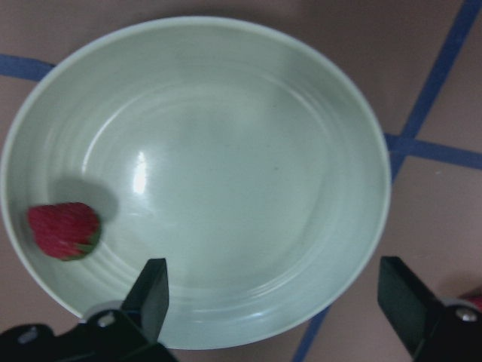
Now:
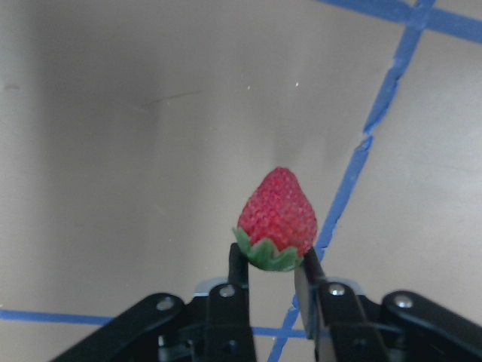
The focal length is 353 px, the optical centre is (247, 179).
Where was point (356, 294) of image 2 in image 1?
on the gripper
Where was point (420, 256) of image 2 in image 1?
out of view
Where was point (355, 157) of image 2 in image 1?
out of view
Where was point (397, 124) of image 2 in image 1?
out of view
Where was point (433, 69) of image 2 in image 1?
out of view
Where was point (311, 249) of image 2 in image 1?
on the gripper
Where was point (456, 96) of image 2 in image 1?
out of view
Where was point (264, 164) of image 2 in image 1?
out of view
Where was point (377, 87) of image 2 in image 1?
out of view
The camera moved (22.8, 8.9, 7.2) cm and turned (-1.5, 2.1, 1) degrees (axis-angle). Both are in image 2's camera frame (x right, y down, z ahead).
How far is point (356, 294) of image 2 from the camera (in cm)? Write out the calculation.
Match in image 1: it moves with the camera, so can't triangulate
Depth by eye ≈ 11.6 cm
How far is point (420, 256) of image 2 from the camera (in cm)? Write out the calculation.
Match in image 1: out of view, so can't triangulate
Depth by eye ≈ 25.6 cm
